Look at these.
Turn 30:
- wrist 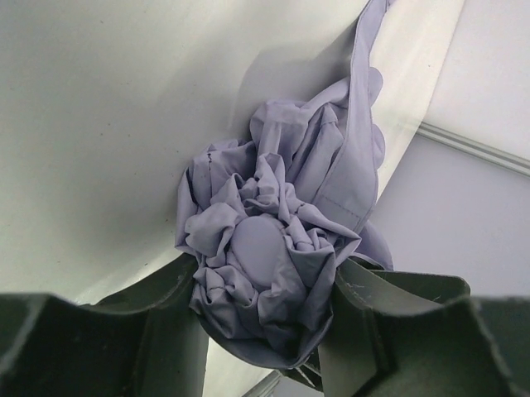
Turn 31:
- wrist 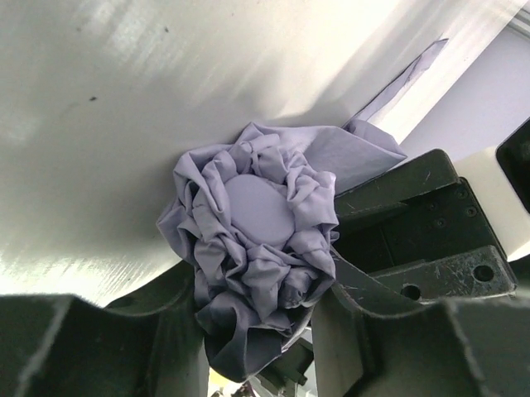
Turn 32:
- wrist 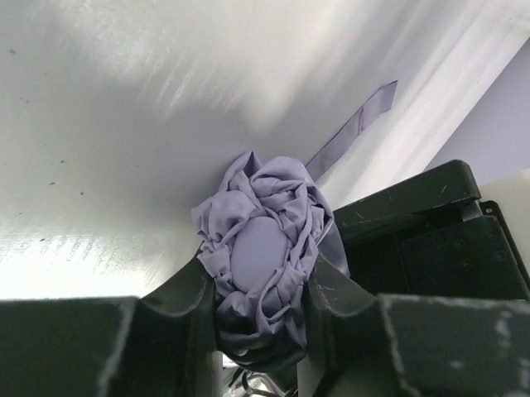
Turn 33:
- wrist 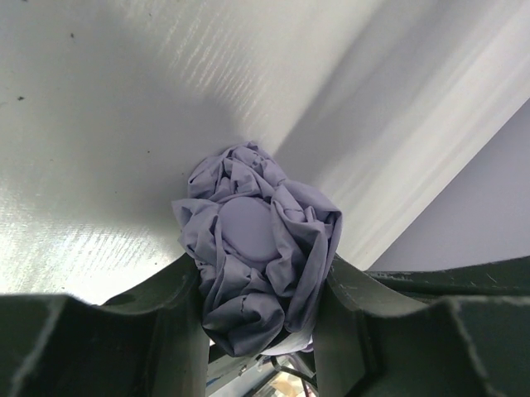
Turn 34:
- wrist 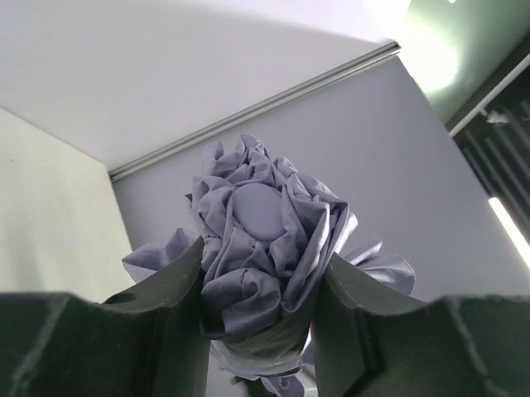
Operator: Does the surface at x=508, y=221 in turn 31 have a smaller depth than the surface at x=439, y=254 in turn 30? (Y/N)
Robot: Y
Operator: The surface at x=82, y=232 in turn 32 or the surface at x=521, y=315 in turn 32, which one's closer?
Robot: The surface at x=521, y=315 in turn 32
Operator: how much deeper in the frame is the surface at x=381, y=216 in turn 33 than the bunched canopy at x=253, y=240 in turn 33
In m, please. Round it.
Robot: ~0.32 m
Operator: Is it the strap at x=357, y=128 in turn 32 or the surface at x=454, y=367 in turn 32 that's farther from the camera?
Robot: The strap at x=357, y=128 in turn 32
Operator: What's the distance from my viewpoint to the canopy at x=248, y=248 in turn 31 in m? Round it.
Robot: ~0.10 m
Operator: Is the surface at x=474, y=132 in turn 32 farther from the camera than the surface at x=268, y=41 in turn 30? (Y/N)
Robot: Y
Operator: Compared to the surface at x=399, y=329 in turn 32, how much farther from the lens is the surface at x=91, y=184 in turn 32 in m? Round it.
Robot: ~0.05 m
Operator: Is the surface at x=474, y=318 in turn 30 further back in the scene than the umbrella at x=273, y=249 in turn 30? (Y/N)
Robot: N
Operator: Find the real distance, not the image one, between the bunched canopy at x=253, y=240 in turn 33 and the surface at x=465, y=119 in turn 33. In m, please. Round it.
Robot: ~0.35 m
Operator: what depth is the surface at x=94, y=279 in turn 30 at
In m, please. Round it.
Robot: ~0.11 m
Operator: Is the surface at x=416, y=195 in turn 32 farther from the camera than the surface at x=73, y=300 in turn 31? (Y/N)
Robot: Y
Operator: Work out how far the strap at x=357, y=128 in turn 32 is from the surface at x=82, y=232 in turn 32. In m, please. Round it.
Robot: ~0.18 m
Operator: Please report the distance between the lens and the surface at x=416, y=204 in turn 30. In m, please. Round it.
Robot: ~0.84 m
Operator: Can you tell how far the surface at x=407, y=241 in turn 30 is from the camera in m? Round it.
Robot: ~0.82 m
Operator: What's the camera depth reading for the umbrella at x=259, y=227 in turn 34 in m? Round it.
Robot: ~0.11 m
